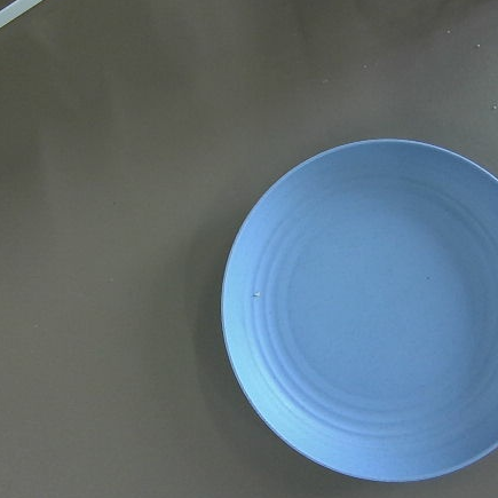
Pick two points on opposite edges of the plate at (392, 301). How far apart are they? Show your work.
Physical size ≈ 22.7 cm
Edge pixels: (391, 140), (391, 480)
Apparent size = 480 − 140 = 340 px
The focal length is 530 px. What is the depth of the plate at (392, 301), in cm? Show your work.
Depth = focal length × physical size / apparent size = 530 × 22.7 / 340 = 35.4 cm
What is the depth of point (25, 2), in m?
0.397
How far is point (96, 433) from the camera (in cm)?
37.0
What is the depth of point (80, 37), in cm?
40.0
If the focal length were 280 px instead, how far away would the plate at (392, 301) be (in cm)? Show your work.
Depth = focal length × physical size / apparent size = 280 × 22.7 / 340 = 18.7 cm
